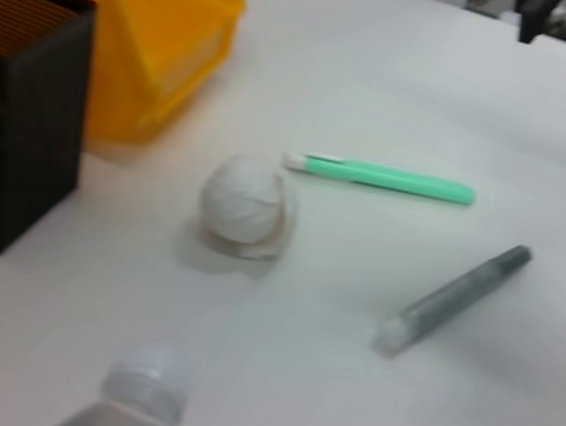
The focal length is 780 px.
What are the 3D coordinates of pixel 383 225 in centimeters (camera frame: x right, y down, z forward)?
(6.1, 0.8, 47.4)

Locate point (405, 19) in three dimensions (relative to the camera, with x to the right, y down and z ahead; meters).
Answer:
(0.116, -0.183, 0.743)

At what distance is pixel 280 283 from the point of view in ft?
1.344

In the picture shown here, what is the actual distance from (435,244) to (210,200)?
0.483ft

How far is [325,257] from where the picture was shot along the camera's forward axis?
436 millimetres

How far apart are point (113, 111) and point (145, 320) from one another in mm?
137

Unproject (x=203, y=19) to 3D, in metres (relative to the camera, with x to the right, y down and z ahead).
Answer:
(-0.053, -0.128, 0.516)

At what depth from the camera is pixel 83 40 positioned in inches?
14.35

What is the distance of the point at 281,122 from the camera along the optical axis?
0.542 metres

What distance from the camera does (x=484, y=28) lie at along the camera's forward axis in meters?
0.772

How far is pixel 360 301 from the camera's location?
0.414 metres

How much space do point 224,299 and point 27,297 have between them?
3.71 inches

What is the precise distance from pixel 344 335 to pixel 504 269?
0.376ft

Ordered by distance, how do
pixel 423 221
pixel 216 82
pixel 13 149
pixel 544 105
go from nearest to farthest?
pixel 13 149 → pixel 423 221 → pixel 216 82 → pixel 544 105

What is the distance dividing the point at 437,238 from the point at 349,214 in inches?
2.20

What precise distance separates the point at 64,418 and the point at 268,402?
8.8cm

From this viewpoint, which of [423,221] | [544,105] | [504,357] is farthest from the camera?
[544,105]

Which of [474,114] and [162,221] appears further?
[474,114]

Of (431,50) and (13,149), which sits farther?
(431,50)

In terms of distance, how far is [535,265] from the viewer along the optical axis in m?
0.480

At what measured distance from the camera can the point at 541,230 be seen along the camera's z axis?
0.511 metres

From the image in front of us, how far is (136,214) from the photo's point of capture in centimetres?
42.5

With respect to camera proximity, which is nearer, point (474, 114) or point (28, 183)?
point (28, 183)
